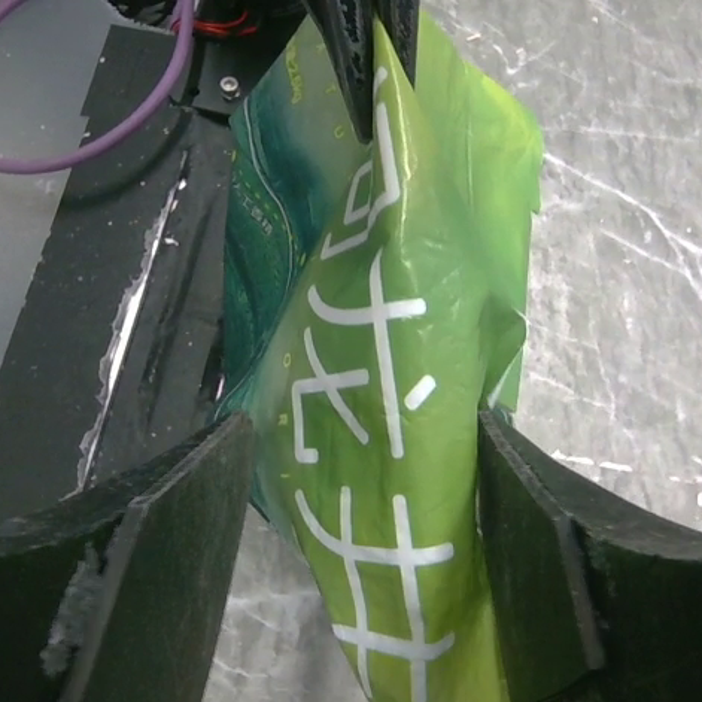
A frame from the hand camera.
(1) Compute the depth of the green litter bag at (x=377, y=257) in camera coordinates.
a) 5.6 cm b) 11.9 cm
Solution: b
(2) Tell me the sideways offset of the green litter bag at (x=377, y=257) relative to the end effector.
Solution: right by 0.5 cm
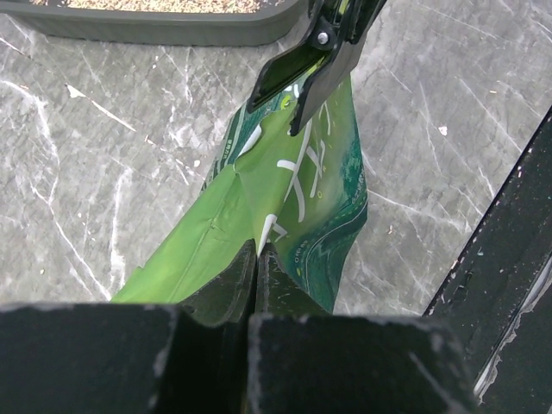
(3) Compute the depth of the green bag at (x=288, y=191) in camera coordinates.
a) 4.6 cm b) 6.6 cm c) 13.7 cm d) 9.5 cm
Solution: c
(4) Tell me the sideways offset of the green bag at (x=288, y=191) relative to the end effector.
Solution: right by 1.1 cm
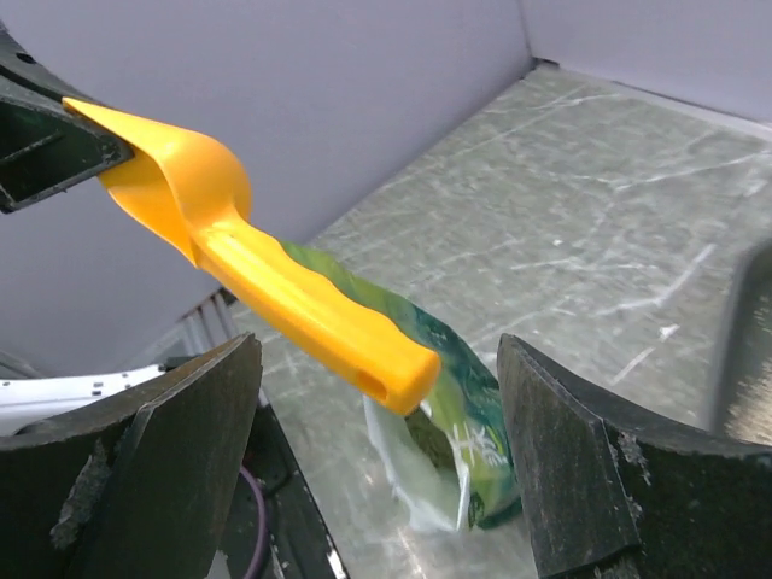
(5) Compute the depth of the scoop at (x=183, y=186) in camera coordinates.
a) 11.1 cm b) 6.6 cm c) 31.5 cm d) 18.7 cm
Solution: d
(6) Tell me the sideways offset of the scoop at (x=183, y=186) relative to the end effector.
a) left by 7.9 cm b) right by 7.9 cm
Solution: a
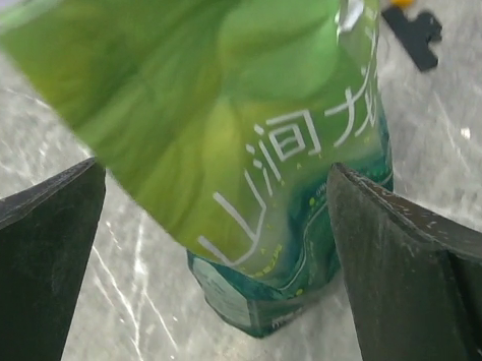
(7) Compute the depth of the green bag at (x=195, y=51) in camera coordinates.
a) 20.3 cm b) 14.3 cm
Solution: b
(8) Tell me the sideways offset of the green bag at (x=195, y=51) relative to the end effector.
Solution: left by 0.7 cm
